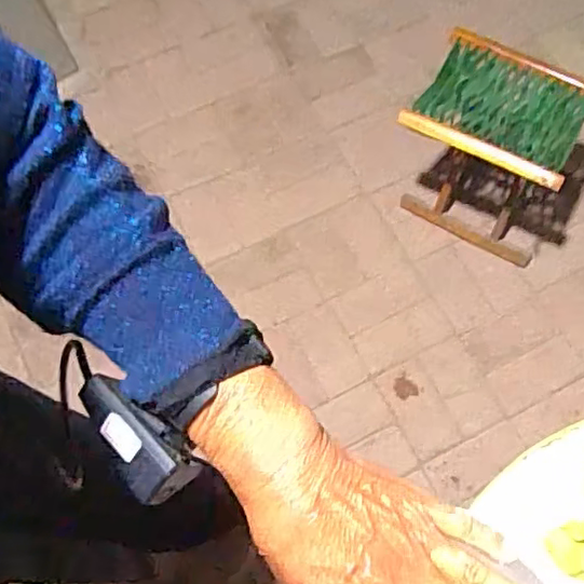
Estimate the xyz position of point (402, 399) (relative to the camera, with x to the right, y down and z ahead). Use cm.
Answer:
(21.6, 20.8, 119.5)

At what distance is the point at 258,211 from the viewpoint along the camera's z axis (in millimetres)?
1427

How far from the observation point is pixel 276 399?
0.323 meters

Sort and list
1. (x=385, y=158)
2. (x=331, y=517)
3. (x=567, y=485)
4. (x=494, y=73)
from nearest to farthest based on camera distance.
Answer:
(x=331, y=517) → (x=567, y=485) → (x=494, y=73) → (x=385, y=158)

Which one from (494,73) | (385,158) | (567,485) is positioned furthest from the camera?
(385,158)

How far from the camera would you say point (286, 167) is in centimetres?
146.2

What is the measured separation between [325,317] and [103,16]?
0.895m

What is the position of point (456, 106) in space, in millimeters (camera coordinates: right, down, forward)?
(296, -326, 1129)

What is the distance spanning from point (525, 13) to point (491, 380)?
0.937 metres

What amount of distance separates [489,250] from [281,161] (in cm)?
50.3

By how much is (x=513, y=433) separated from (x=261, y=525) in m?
0.918

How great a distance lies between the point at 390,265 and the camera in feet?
4.358

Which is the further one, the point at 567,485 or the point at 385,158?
the point at 385,158

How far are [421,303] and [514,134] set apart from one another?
1.227 feet

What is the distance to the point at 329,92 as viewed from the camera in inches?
59.13

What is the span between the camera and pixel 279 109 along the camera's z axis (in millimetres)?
1522

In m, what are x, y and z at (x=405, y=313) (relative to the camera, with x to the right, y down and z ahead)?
(0.237, 0.046, 1.283)

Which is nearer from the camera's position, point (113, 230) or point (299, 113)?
point (113, 230)

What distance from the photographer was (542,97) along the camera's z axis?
3.573 feet

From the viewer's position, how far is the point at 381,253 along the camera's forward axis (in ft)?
4.398

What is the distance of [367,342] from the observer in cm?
126.8

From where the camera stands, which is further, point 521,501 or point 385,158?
point 385,158

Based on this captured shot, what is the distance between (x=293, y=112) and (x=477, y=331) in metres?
0.657
